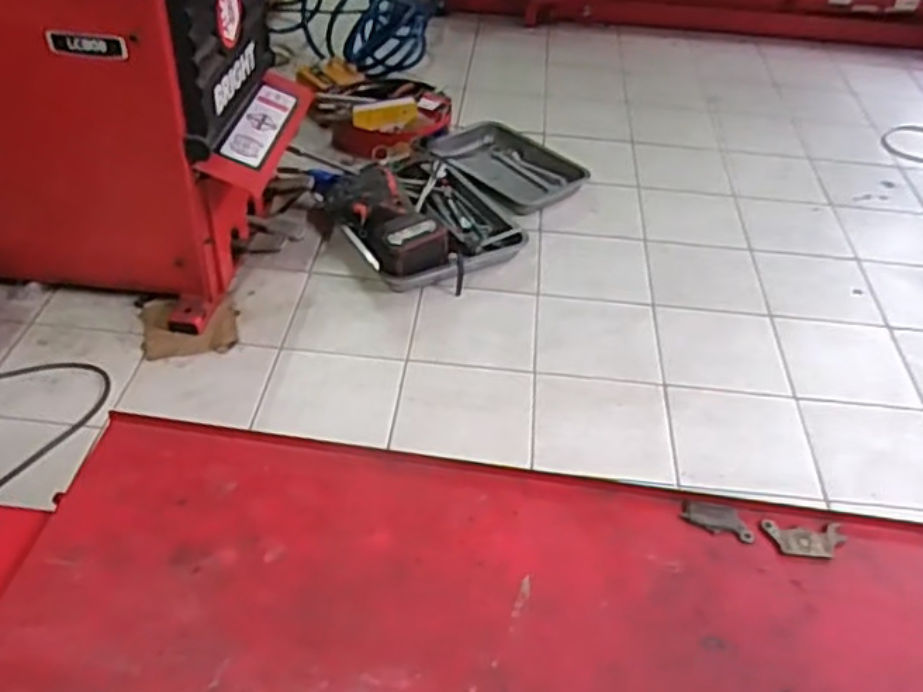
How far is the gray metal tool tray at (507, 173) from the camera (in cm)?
170.6
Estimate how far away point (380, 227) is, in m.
1.406
